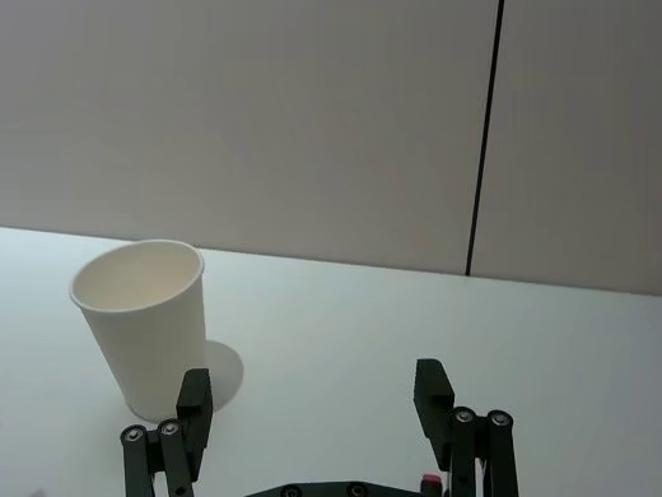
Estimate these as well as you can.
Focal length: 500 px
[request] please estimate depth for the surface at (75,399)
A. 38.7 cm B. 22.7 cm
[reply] A. 38.7 cm
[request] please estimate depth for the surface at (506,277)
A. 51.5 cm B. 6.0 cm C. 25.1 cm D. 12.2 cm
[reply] A. 51.5 cm
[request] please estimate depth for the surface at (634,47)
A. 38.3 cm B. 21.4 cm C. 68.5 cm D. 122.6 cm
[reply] A. 38.3 cm
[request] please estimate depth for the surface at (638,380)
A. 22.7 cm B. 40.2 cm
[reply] B. 40.2 cm
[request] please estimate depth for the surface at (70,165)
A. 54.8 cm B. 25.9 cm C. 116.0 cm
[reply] A. 54.8 cm
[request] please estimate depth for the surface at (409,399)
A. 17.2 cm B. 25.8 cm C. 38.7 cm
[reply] C. 38.7 cm
